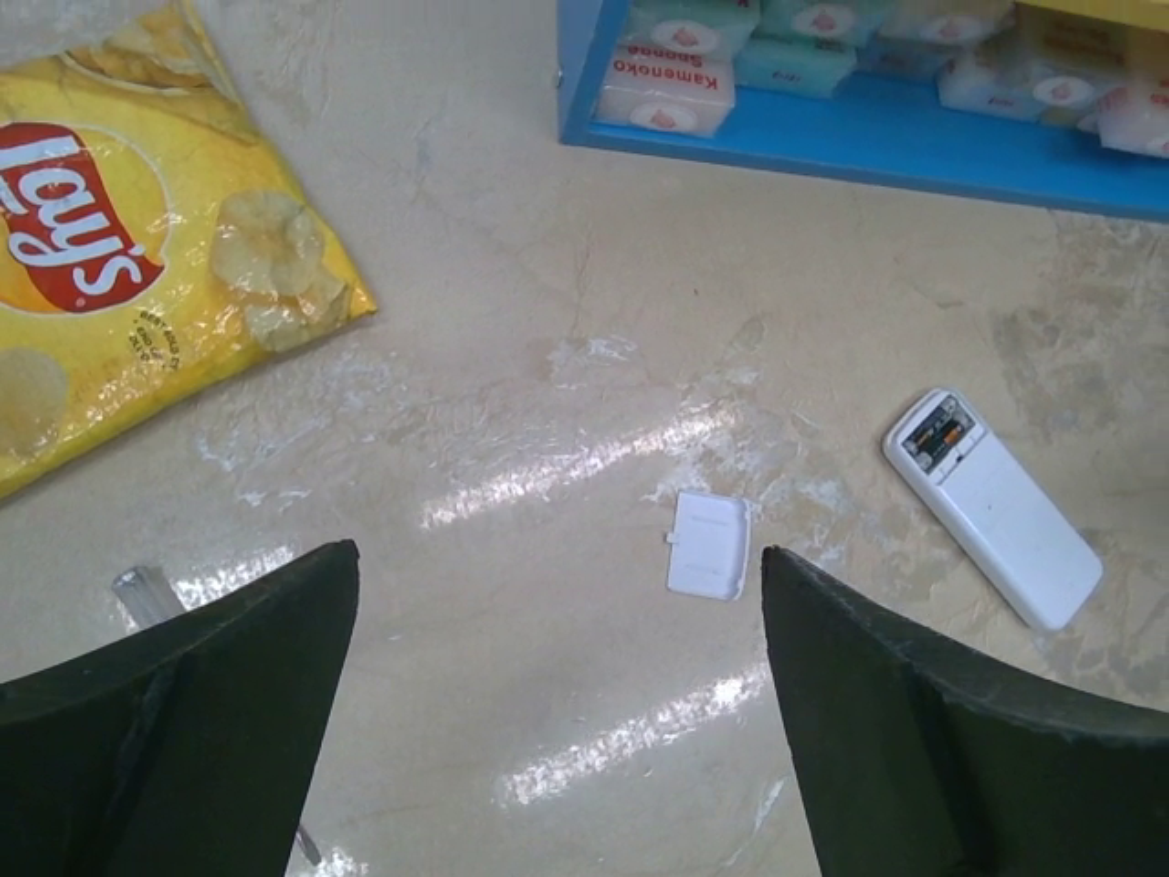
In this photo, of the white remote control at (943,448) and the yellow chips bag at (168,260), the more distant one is the white remote control.
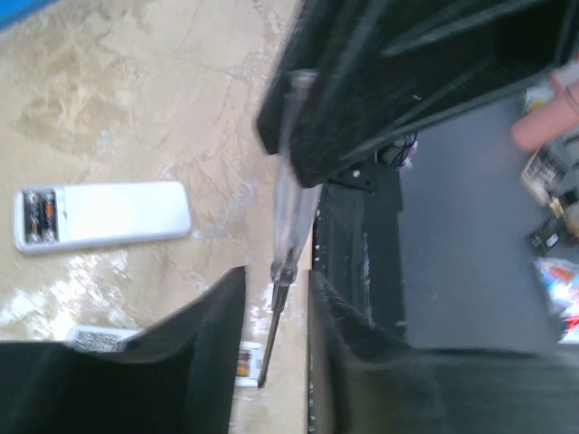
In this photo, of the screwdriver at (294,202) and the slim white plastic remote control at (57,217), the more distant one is the slim white plastic remote control.
